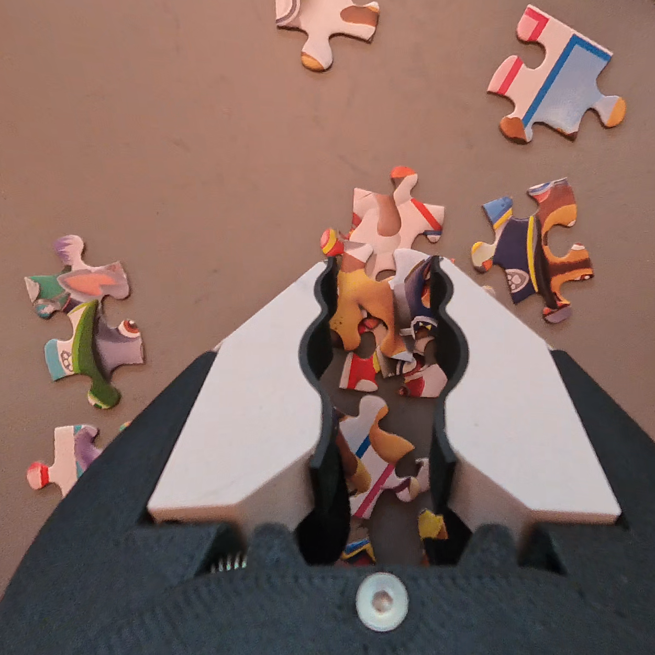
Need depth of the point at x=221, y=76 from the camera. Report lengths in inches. 5.9 in
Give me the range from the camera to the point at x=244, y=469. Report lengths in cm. 7.2 cm
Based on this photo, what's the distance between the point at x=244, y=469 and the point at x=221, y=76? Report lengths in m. 0.138 m
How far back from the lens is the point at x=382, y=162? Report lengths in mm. 149 mm
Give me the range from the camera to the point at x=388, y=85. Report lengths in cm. 14.5 cm
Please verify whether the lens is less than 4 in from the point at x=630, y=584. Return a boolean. True
